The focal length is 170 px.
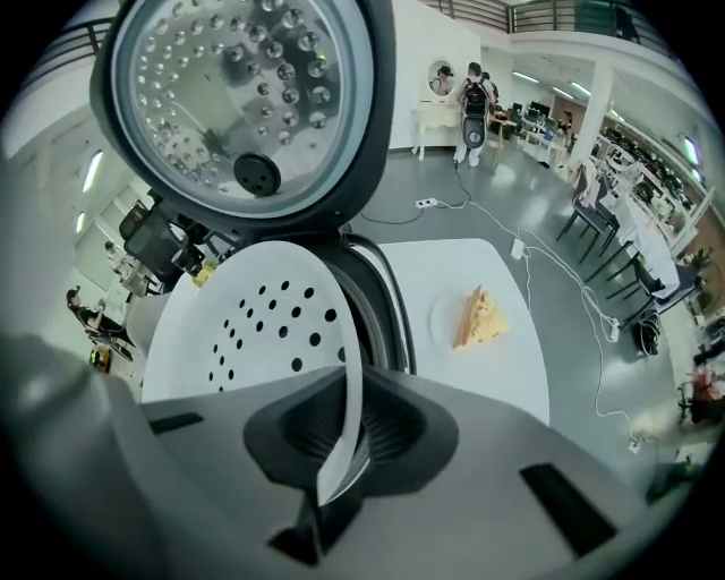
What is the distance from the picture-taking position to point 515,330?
0.263 metres

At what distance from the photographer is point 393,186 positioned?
1907mm

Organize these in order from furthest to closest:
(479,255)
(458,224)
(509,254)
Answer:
(458,224) > (509,254) > (479,255)

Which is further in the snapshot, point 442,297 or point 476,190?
point 476,190

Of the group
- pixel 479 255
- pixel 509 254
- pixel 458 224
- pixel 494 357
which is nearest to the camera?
pixel 494 357

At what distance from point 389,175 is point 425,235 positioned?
1270 mm

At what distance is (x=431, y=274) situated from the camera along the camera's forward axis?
1.198 ft

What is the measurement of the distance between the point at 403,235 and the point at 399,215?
0.904 ft

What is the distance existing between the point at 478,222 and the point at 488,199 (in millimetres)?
516

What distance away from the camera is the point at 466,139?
1.607 metres

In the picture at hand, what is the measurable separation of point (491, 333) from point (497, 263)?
22.0cm

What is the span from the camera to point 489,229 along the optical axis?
132.4 centimetres

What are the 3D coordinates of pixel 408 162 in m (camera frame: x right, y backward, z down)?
(0.733, -2.241, -1.890)

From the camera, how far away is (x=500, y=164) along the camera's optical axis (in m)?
1.991

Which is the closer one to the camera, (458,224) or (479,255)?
(479,255)

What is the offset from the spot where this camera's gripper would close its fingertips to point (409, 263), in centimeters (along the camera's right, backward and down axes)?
(12.3, -28.7, -10.6)

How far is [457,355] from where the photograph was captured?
0.271m

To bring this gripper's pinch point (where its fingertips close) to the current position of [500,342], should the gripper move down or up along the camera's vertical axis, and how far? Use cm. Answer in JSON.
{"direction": "down", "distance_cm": 5.5}

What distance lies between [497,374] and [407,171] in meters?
2.565

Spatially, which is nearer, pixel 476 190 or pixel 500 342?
pixel 500 342

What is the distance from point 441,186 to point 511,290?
201.5 centimetres

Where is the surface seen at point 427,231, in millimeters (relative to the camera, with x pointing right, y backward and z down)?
(597, -1427, -482)

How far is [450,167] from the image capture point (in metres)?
2.031

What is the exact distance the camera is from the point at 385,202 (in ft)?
5.742

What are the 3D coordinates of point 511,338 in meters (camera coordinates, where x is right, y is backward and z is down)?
(0.291, -0.258, 0.101)

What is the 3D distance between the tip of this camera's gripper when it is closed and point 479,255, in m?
0.411
